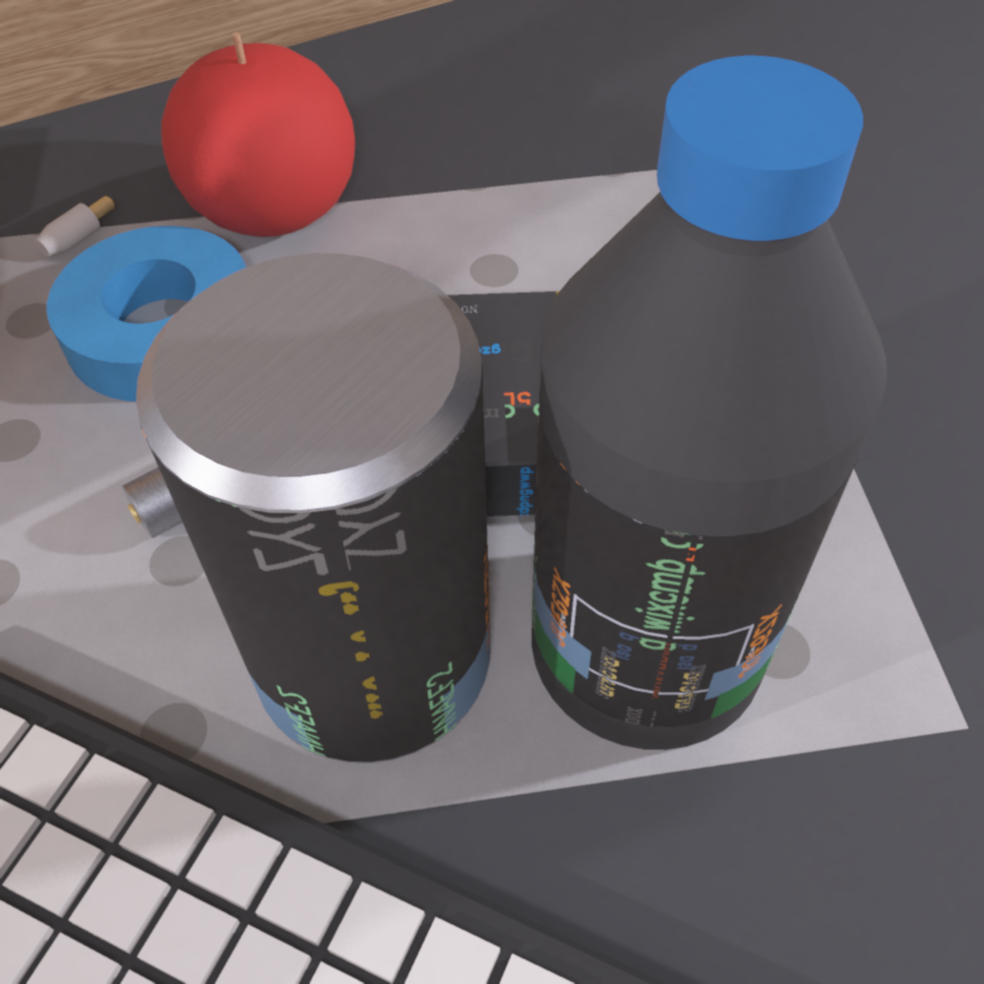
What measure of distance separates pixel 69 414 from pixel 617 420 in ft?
0.77

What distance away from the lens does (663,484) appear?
18.9 cm

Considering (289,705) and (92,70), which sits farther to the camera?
(92,70)

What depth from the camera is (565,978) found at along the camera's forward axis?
9.21 inches

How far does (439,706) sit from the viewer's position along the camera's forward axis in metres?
0.26

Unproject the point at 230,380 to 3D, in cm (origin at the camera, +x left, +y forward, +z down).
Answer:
(4.9, 19.6, -2.1)

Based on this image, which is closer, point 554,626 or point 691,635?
point 691,635

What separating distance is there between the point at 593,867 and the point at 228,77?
278mm

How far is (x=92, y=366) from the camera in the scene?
34.6cm

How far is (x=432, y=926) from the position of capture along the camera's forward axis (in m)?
0.24

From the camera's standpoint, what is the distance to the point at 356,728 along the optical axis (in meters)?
0.26

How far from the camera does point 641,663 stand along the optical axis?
242 millimetres

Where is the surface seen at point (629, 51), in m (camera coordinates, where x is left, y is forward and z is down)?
(-0.062, 0.478, -0.200)

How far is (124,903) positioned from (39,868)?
0.91 inches

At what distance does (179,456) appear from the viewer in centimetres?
18.7

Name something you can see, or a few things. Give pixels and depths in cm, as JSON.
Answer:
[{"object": "can", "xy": [334, 492], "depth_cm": 18.3}, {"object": "plug", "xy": [72, 226], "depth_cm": 39.6}]

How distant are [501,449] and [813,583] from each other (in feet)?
0.33

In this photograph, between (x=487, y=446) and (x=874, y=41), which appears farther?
(x=874, y=41)
